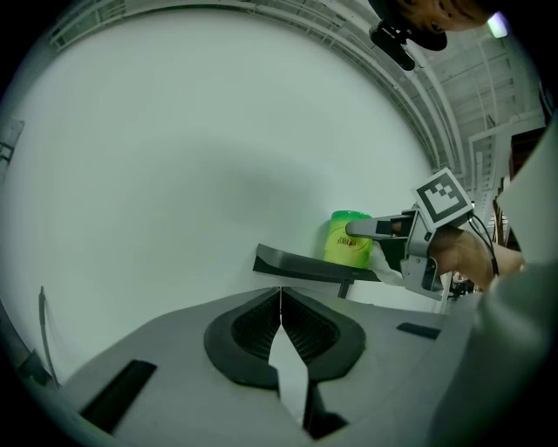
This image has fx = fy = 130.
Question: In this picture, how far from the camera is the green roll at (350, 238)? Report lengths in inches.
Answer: 8.5

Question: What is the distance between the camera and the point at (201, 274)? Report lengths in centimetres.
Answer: 19.9

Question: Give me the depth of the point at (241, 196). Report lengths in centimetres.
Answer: 22.7

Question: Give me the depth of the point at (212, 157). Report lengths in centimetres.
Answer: 21.1

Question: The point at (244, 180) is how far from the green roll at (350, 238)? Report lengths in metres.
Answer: 0.216

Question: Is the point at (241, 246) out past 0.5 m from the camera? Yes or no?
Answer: no

